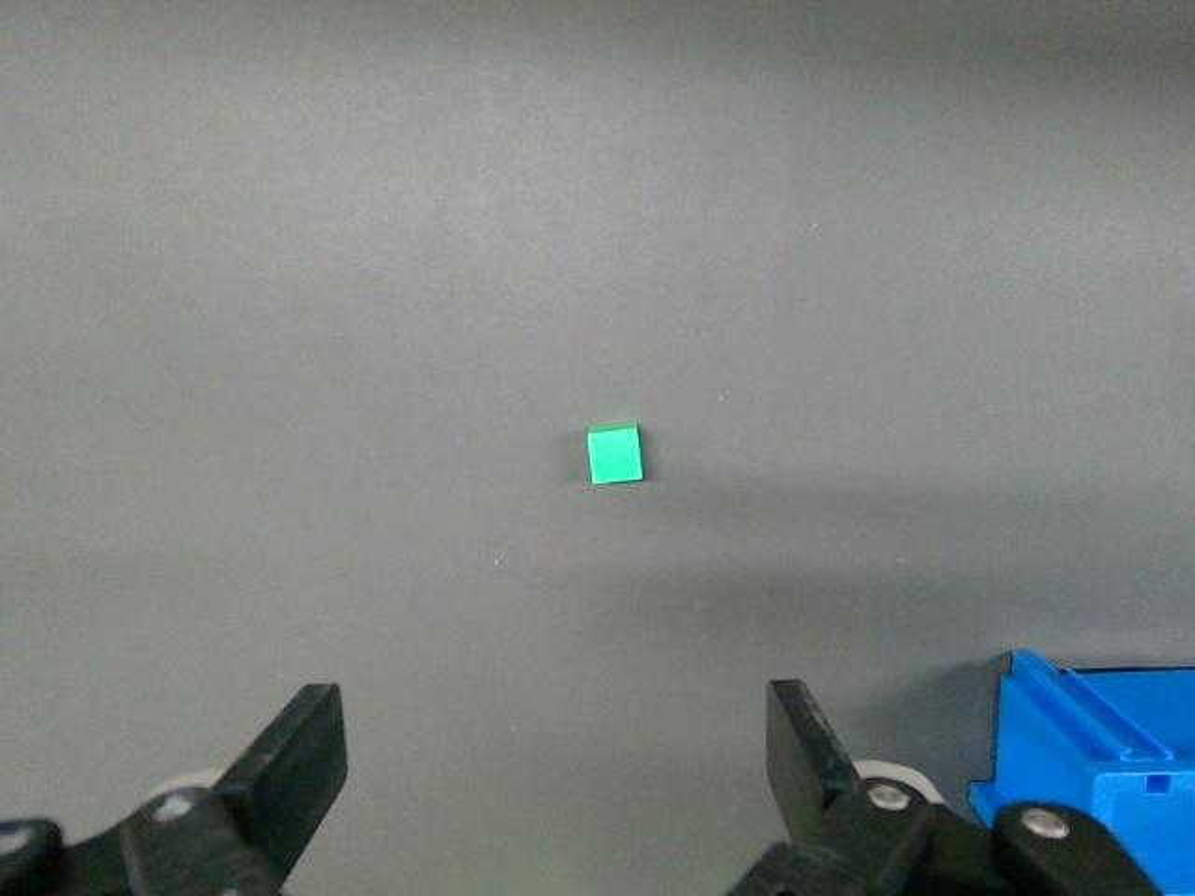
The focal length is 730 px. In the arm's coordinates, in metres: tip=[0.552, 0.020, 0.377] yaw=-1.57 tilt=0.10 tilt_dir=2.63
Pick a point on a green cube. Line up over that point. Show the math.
Green cube: at (615, 454)
Where the gripper would land: (612, 457)
Offset right in the picture ~ 0.001 m
Offset up in the picture ~ 0.002 m
Picture right, in the arm's axes = (cos(yaw), sin(yaw)) = (cos(-1.57), sin(-1.57)) = (0.001, -1.000)
Picture up, in the arm's axes = (-sin(yaw), cos(yaw)) = (1.000, 0.001)
Move = offset right * picture right + offset up * picture up = 0.001 * (0.001, -1.000) + 0.002 * (1.000, 0.001) = (0.002, -0.001) m
New position = tip + move = (0.552, 0.020) + (0.002, -0.001) = (0.554, 0.019) m
Distance to move = sqrt(0.002**2 + (-0.001)**2) = 0.002 m
Already lined up (within 0.02 m)? 0.002 < 0.02, so yes
